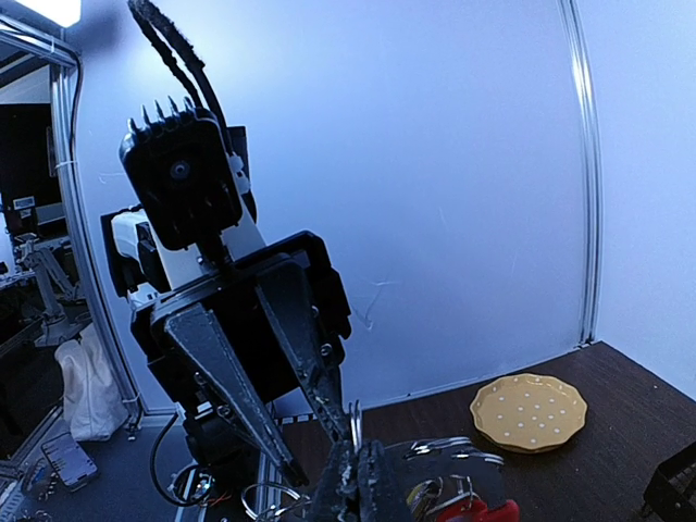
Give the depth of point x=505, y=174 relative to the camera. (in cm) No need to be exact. About 65 centimeters.
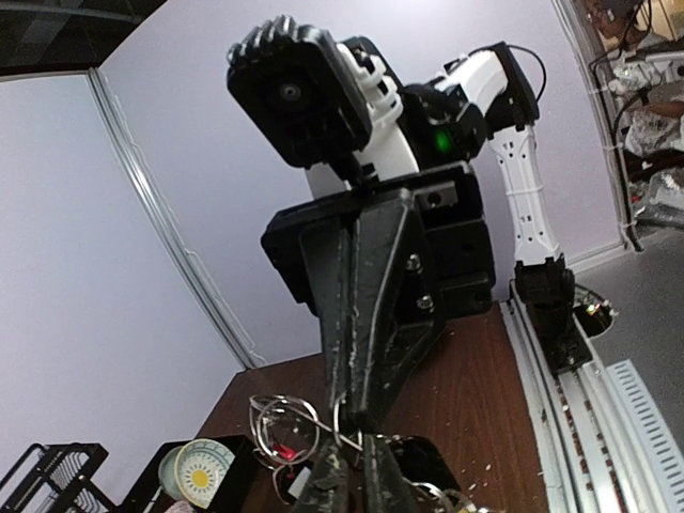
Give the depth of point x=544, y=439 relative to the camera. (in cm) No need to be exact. About 37 centimeters.
